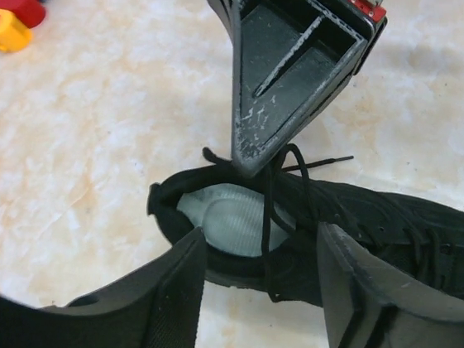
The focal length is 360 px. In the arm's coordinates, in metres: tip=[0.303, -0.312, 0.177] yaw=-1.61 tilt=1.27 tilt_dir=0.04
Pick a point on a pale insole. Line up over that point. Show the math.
Pale insole: pixel (233, 215)
Spot straight below the gripper: (292, 261)
Gap right in the picture ≈ -0.041 m
Gap up in the picture ≈ 0.035 m
Picture right, in the arm's axes = (cos(yaw), sin(yaw)) = (cos(-1.61), sin(-1.61)) = (-0.039, -0.999)
Picture up, in the arm's axes = (-sin(yaw), cos(yaw)) = (0.999, -0.039)
Move = gap right * picture right + gap up * picture up = -0.041 * (-0.039, -0.999) + 0.035 * (0.999, -0.039) = (0.037, 0.040) m
Goal = tip + move = (0.303, -0.312) + (0.037, 0.040) = (0.340, -0.272) m
Distance to move = sqrt(0.037^2 + 0.040^2) = 0.054 m
Lined up to begin with (within 0.02 m)? 0.054 >= 0.02, so no
